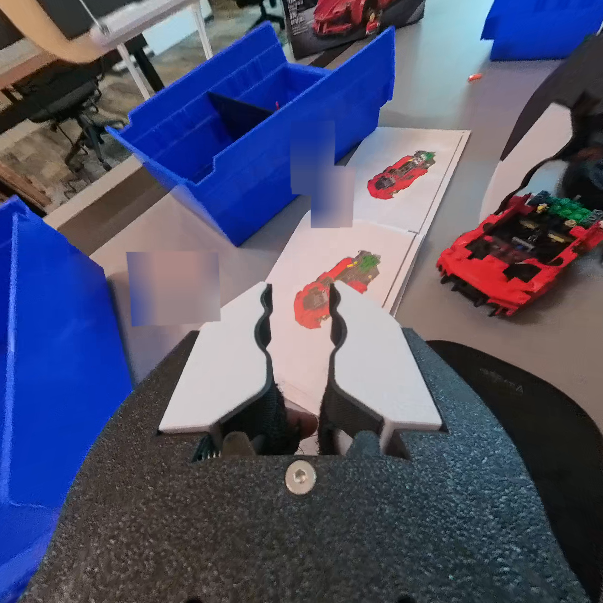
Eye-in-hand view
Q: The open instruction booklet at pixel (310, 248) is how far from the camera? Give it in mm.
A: 269 millimetres
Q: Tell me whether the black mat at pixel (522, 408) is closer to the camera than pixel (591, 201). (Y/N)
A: Y
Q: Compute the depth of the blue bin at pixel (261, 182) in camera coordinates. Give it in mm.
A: 268 millimetres
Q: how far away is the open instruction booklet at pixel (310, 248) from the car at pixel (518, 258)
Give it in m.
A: 0.174 metres
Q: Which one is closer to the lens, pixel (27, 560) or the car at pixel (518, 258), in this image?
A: pixel (27, 560)
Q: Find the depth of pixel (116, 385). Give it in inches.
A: 8.4 inches
